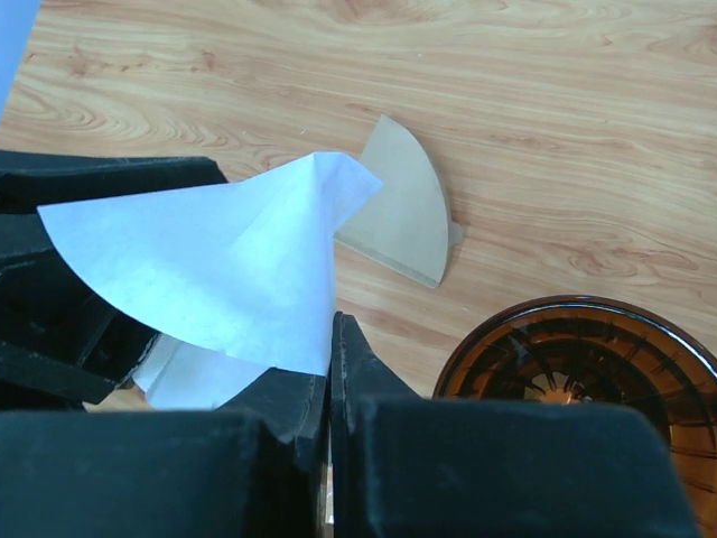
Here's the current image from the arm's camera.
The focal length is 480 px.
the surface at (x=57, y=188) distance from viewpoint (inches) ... 5.4
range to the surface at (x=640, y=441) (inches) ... 1.3
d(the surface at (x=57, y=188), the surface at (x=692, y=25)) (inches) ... 17.5
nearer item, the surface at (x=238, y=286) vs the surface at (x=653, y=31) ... surface at (x=238, y=286)
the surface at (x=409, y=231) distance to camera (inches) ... 15.9
